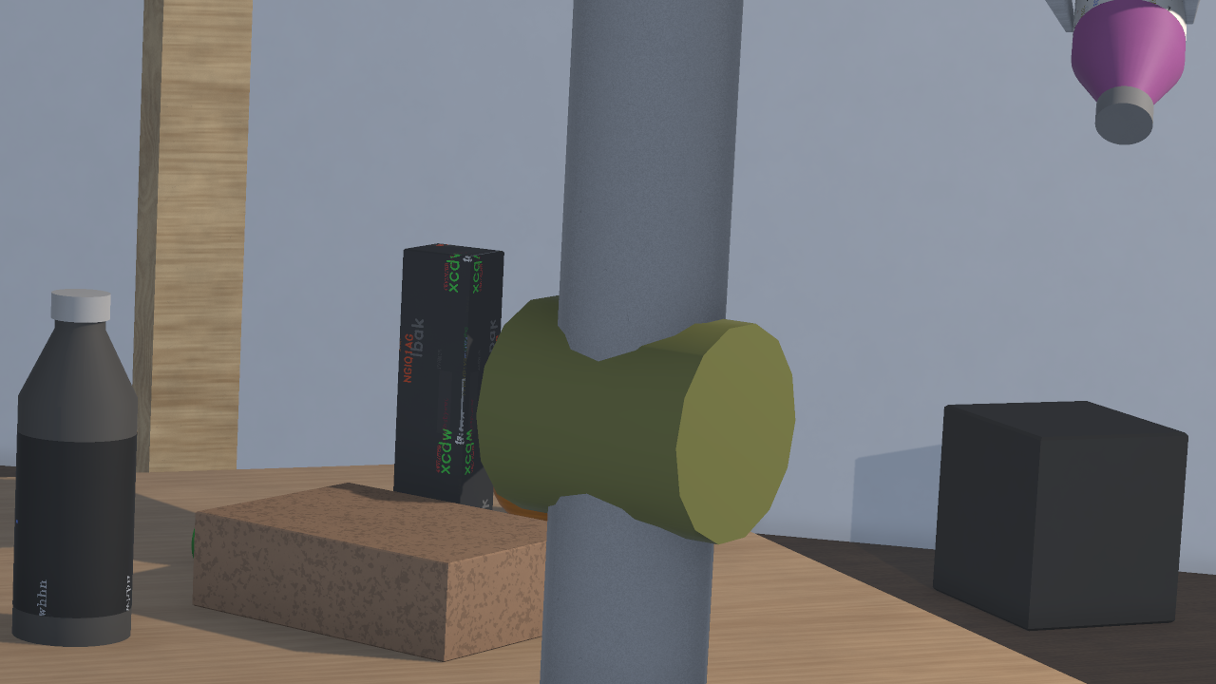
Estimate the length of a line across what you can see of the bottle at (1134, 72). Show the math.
Actual size ≈ 5.7 cm
Edge pixels: (1073, 72), (1182, 72)
Size in the image = 1182 − 1073 = 109 px
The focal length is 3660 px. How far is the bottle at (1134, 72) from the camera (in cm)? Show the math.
Distance from the camera = focal length × actual size / size in the image = 3660 × 5.7 / 109 = 191.4 cm
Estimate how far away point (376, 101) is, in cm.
560.9
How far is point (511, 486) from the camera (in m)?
1.609
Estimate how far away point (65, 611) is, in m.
1.858
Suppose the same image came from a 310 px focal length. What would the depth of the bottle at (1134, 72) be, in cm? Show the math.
Distance from the camera = focal length × actual size / size in the image = 310 × 5.7 / 109 = 16.2 cm
